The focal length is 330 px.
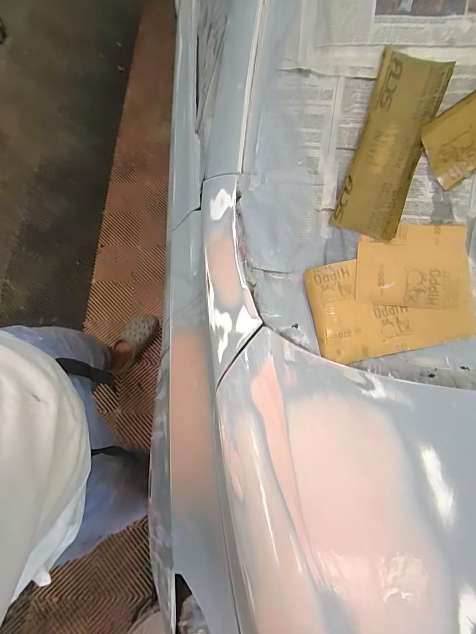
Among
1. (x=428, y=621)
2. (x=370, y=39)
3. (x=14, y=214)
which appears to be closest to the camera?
(x=428, y=621)

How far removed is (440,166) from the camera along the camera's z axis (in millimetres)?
435

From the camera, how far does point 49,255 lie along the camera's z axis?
162.3 centimetres

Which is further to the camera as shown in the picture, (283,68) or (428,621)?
(283,68)

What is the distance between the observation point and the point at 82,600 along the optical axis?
1.110 metres

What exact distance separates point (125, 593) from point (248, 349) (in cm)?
118.4

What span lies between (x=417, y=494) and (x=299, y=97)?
536 mm

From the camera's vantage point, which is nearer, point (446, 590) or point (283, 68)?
point (446, 590)

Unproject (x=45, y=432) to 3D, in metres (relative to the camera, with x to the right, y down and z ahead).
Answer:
(-0.200, 0.120, 0.340)

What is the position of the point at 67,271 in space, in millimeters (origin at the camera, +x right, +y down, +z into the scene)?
(-831, -224, 1593)

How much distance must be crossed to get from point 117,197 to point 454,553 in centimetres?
181.7

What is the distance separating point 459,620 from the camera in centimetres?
36.6

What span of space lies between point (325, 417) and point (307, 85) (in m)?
0.446

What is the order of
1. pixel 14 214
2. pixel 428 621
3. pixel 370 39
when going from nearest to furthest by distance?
pixel 428 621 → pixel 370 39 → pixel 14 214

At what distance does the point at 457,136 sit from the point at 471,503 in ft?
1.501

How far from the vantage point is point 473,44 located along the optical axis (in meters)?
0.413

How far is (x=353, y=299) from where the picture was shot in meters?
0.456

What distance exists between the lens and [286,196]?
1.534ft

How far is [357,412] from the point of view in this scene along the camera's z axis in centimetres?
42.3

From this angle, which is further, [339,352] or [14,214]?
[14,214]

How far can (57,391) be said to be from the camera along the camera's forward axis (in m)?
0.373

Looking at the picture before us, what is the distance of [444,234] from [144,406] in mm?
1222

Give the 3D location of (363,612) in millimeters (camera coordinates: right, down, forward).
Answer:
(146, 344, 379)
